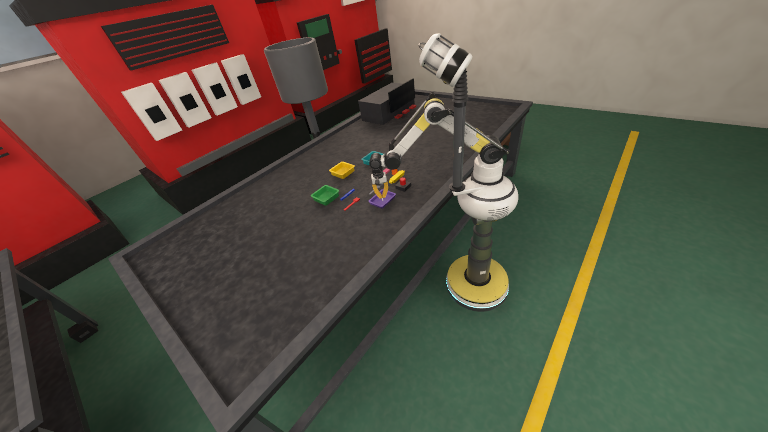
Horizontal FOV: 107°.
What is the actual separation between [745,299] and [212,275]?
3695mm

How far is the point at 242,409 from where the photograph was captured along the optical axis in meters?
1.157

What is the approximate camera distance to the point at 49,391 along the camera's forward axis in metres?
1.740

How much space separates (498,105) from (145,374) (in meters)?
4.073

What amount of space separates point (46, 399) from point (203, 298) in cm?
113.7

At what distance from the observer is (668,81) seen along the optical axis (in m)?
3.850

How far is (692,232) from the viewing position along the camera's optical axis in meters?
2.555

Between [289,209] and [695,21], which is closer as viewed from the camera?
[289,209]

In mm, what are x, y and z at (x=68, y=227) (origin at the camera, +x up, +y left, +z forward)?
(-129, 3535, 3210)

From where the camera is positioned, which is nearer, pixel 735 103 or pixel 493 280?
pixel 493 280

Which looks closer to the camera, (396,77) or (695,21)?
(695,21)

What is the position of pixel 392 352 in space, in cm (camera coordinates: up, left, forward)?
(-101.3, -6.3, 212.7)

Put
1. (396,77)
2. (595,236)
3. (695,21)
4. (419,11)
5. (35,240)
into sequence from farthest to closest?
1. (396,77)
2. (419,11)
3. (695,21)
4. (35,240)
5. (595,236)

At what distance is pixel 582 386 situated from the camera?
1.805 meters

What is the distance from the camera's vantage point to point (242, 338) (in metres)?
1.440

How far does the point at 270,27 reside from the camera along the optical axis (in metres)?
4.483

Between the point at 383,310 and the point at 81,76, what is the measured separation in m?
4.021

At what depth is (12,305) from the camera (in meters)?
1.700

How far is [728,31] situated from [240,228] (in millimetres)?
5642

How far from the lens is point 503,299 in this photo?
210.3 cm

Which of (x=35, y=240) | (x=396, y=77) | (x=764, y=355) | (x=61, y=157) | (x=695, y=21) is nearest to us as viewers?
(x=764, y=355)

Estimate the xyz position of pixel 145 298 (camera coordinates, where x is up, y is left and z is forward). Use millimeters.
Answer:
(-483, 1396, 1677)

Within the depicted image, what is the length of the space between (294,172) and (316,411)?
73.53 inches
